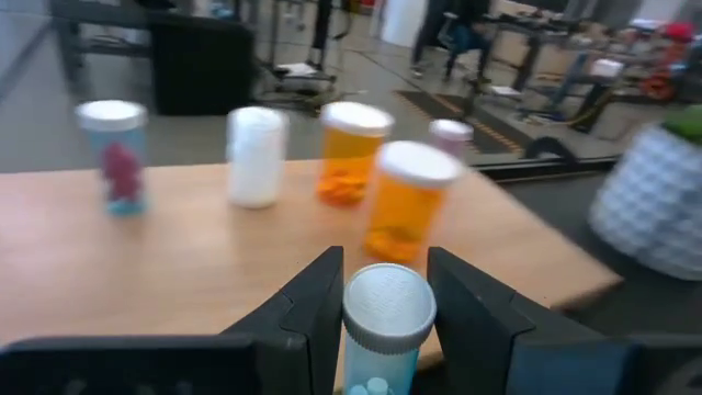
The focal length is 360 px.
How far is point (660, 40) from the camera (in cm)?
353.8
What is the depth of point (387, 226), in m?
0.213
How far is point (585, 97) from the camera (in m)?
3.834
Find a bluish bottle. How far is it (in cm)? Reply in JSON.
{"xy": [385, 328], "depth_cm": 9.0}
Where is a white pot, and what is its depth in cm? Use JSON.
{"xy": [660, 198], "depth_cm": 34.5}
